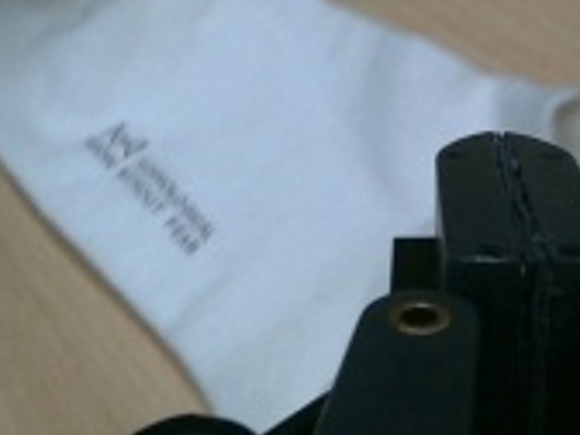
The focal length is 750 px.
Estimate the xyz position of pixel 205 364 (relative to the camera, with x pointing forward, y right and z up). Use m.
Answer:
(0.151, -0.015, -0.027)

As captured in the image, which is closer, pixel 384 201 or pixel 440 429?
pixel 440 429

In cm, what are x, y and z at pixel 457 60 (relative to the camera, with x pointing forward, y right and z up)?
(17.0, 3.9, 3.7)

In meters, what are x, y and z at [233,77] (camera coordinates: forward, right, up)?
(0.183, -0.013, 0.034)

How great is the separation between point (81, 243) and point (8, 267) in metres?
0.017

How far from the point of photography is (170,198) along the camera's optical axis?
0.570 ft

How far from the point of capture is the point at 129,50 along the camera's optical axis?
0.648 ft

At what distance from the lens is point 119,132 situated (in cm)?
18.8

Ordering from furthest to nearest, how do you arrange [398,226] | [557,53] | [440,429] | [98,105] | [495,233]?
[98,105], [557,53], [398,226], [495,233], [440,429]

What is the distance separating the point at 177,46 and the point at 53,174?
0.042 meters

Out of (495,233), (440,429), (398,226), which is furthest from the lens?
(398,226)

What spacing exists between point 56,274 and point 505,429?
0.396 ft

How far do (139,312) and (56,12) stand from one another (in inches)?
3.66

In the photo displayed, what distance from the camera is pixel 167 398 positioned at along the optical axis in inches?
5.93

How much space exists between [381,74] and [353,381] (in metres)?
0.116

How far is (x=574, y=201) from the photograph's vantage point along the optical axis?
0.278 feet

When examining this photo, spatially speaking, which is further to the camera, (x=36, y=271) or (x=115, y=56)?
(x=115, y=56)

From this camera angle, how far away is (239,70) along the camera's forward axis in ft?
0.601

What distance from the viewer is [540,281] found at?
0.074m

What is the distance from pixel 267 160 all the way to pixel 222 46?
36mm

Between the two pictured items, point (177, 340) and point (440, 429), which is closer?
point (440, 429)

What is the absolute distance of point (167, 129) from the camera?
183 millimetres

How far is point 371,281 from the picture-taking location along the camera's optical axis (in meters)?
0.138
